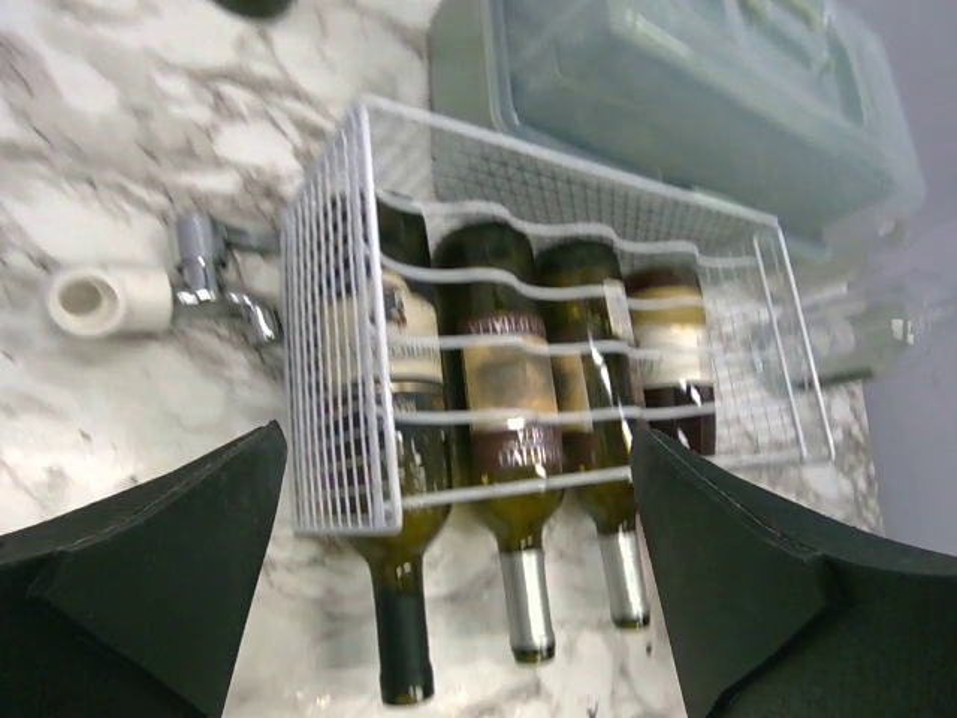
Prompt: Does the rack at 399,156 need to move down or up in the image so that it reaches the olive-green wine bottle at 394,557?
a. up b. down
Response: b.

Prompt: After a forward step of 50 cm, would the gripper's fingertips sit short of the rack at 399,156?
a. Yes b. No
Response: b.

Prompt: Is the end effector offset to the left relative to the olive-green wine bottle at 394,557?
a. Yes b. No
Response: b.

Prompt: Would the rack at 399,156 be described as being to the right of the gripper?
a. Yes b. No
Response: b.

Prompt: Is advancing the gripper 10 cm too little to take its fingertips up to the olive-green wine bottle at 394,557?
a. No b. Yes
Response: a.

